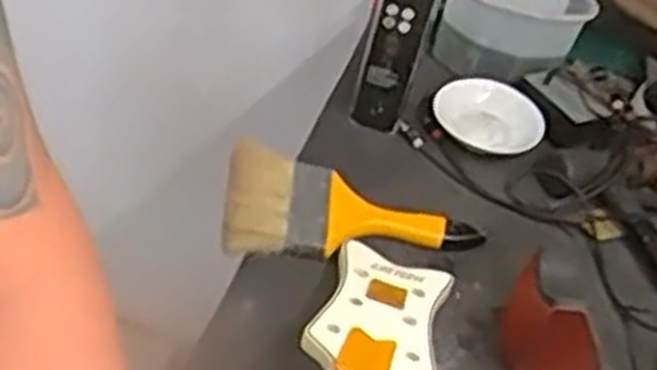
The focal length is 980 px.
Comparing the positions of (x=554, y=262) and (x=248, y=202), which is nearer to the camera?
(x=554, y=262)

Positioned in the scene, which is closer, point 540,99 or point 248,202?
point 248,202

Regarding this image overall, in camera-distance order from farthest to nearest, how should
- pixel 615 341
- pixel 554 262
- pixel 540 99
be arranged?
pixel 540 99, pixel 615 341, pixel 554 262

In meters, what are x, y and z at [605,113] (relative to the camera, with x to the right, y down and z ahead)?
(0.265, -0.068, 0.995)

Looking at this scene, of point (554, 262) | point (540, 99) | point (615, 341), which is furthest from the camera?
point (540, 99)

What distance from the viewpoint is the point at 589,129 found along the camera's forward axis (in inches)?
38.93

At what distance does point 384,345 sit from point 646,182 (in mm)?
388

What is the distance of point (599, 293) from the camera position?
0.842 metres

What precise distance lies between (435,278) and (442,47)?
29.3 cm

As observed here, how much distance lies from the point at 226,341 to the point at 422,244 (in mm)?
193

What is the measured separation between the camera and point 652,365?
2.682ft

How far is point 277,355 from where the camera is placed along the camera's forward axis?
0.743 meters

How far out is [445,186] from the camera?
36.74 inches

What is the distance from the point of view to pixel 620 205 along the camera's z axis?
0.906 meters

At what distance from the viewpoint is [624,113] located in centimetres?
98.1

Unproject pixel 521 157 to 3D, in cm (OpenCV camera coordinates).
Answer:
(17.4, -2.4, 92.7)

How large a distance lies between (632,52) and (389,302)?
43.6 cm

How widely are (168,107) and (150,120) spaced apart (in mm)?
24

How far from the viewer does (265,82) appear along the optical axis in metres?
1.030

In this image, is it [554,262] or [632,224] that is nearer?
[554,262]

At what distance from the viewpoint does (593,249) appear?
0.899 m

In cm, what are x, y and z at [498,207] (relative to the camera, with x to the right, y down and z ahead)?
(15.2, 2.2, 91.3)

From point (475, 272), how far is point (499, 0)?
0.311 meters
